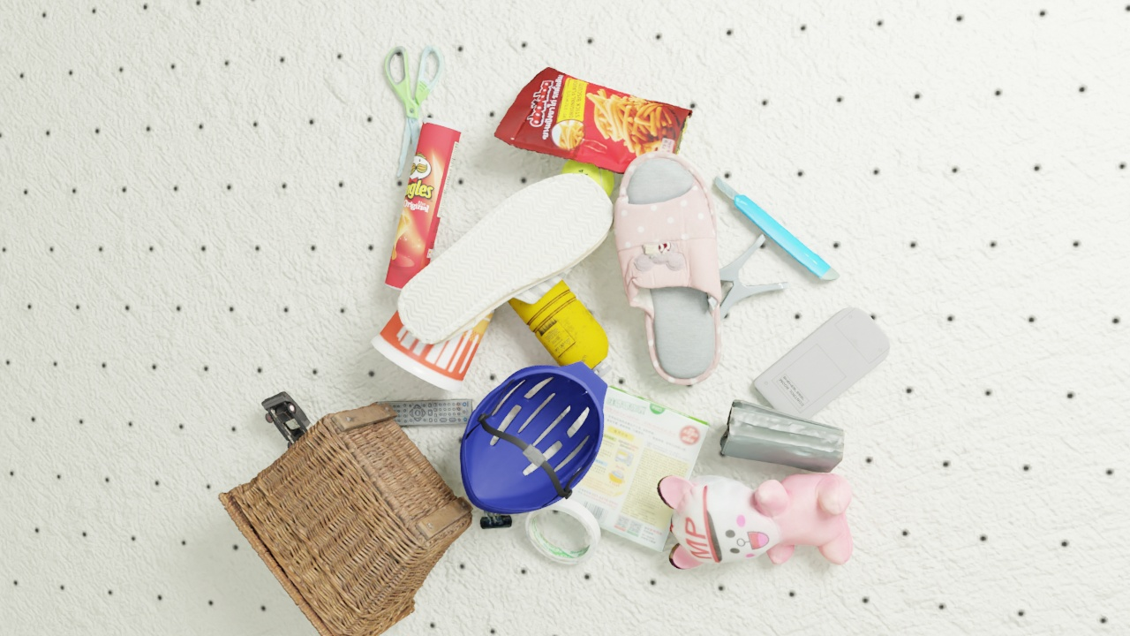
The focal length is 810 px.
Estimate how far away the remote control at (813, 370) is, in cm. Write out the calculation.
Edge pixels: (772, 408), (877, 324)
True span parallel to the image plane ≈ 15.6 cm
Span in the image = √((877 - 772)² + (408 - 324)²) = 134 px
Distance from the camera = focal length × true span / span in the image = 810 × 15.6 / 134 = 94.3 cm
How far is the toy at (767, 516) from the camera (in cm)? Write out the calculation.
Edge pixels: (659, 496), (851, 491)
True span parallel to the image plane ≈ 22.0 cm
Span in the image = √((851 - 659)² + (496 - 491)²) = 192 px
Distance from the camera = focal length × true span / span in the image = 810 × 22.0 / 192 = 92.8 cm
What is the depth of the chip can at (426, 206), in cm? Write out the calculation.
Edge pixels: (440, 125), (401, 288)
True span parallel to the image plane ≈ 21.1 cm
Span in the image = √((440 - 401)² + (288 - 125)²) = 168 px
Distance from the camera = focal length × true span / span in the image = 810 × 21.1 / 168 = 101.7 cm
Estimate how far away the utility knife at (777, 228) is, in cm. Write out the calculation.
Edge pixels: (714, 181), (833, 280)
True span parallel to the image plane ≈ 18.1 cm
Span in the image = √((833 - 714)² + (280 - 181)²) = 155 px
Distance from the camera = focal length × true span / span in the image = 810 × 18.1 / 155 = 94.6 cm
